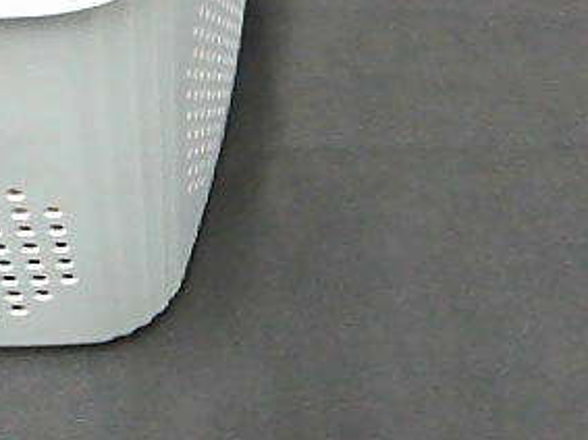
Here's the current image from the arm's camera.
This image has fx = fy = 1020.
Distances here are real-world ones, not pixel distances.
- How distant is point [13, 391] from point [273, 79]? No need to be exact.
- Just about 198 mm.
- At what distance from the camera does point [204, 430] appear? No need to be exact.
- Its depth is about 392 mm.
- Could you check which is nearer to the camera, point [13, 391] or point [512, 140]?
- The closer one is point [13, 391].
- please estimate depth for point [273, 79]
No need to be exact.
- It's about 504 mm away.
